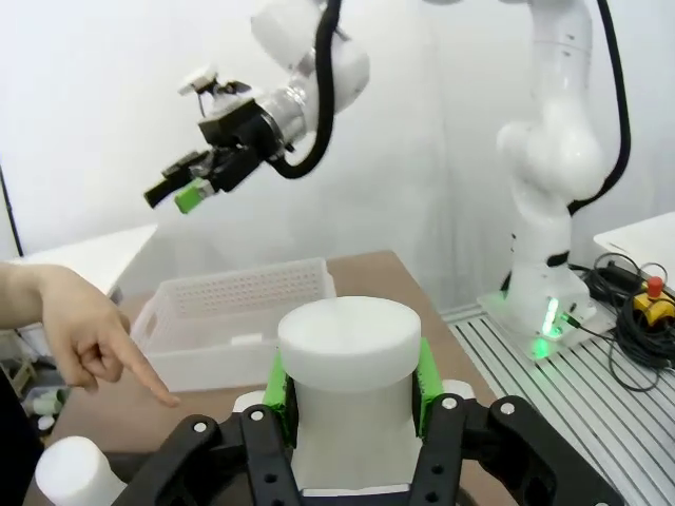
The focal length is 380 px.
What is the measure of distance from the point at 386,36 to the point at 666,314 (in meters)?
1.212

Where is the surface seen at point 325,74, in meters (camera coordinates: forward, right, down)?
(0.404, -0.014, -0.210)

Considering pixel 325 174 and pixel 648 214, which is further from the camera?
pixel 648 214

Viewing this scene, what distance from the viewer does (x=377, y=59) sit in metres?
1.234

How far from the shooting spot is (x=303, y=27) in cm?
42.6

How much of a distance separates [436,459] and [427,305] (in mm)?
521

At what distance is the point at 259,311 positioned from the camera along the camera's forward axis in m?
0.635

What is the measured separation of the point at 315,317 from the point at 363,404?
0.035 metres

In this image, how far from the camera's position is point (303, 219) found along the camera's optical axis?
1446mm

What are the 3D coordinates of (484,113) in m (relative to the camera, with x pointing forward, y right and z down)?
(1.311, 0.559, -0.549)

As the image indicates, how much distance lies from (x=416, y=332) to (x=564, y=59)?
58.2cm

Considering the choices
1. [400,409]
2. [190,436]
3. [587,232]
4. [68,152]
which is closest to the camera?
[190,436]

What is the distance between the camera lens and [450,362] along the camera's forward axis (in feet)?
1.530

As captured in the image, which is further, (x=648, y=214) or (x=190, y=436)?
(x=648, y=214)

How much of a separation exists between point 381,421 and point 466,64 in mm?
1432

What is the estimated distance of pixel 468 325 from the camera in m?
0.743

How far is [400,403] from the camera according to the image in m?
0.124

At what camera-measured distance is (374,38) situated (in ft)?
3.943

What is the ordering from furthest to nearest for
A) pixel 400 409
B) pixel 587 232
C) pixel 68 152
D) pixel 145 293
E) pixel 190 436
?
pixel 587 232
pixel 68 152
pixel 145 293
pixel 400 409
pixel 190 436

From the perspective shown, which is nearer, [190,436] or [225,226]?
[190,436]

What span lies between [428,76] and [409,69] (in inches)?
2.96

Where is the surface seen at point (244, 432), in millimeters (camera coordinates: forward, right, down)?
(100, -27, 50)

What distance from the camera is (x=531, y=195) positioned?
1.997 feet
